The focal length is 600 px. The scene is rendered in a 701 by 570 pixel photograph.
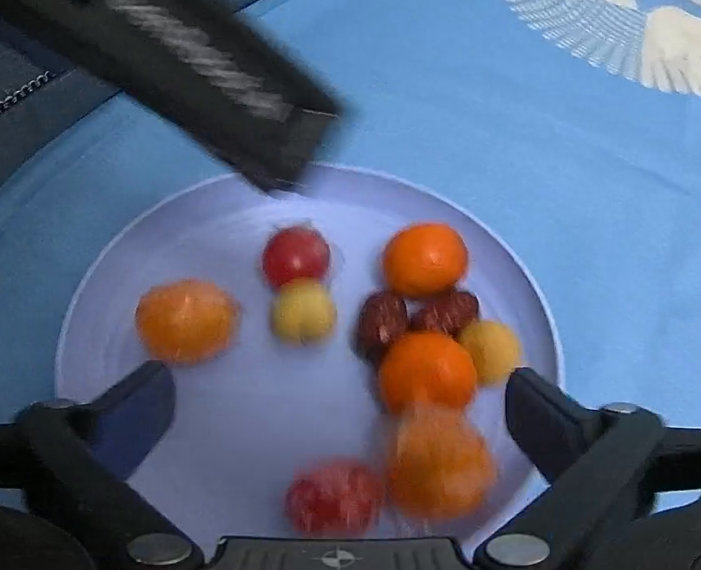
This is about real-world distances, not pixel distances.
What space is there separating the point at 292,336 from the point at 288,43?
248 millimetres

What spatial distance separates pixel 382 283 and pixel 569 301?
0.091 metres

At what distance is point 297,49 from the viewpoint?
0.401 meters

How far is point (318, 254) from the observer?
258 mm

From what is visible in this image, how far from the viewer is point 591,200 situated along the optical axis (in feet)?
1.053

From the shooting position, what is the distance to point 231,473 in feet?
0.708

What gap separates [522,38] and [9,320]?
1.309ft

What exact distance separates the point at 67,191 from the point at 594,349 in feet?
0.905

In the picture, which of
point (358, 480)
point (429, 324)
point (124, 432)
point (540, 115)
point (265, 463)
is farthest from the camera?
point (540, 115)

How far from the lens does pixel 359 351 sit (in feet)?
0.819

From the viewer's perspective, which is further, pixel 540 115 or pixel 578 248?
pixel 540 115

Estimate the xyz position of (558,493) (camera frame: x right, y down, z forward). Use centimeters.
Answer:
(2.6, 2.7, 7.1)

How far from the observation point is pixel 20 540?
0.183ft

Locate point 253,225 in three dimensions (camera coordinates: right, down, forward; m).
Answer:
(-0.045, -0.028, 0.283)

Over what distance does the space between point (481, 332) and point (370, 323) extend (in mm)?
44

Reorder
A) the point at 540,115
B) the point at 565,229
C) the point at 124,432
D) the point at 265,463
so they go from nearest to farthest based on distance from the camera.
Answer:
the point at 124,432
the point at 265,463
the point at 565,229
the point at 540,115

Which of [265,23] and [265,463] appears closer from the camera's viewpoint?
[265,463]

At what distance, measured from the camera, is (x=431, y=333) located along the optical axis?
229 mm

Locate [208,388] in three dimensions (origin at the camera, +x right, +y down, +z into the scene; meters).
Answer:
(-0.057, 0.042, 0.237)

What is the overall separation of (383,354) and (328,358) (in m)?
0.024

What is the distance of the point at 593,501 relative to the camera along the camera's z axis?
0.224ft

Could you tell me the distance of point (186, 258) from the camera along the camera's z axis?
268 mm
